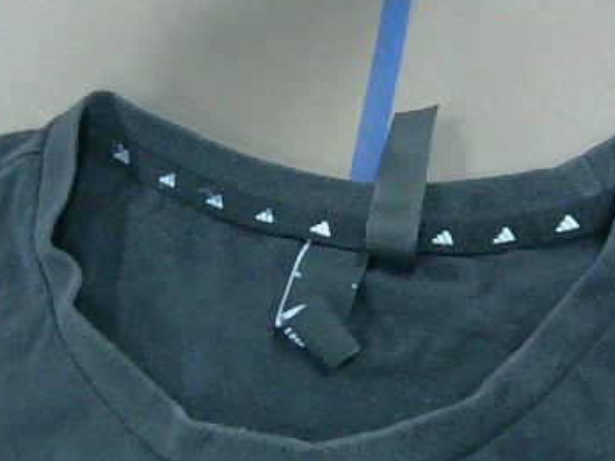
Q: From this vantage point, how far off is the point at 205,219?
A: 280mm
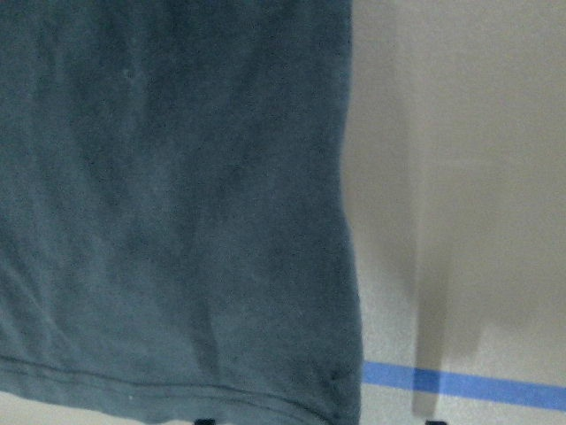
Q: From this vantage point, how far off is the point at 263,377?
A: 158mm
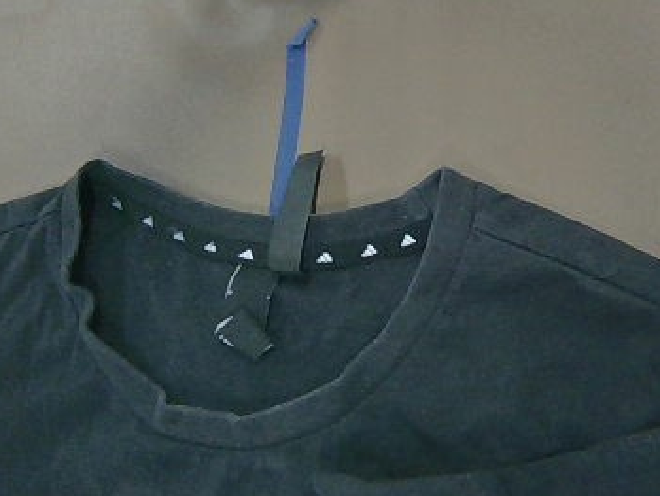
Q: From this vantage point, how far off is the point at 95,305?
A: 432mm
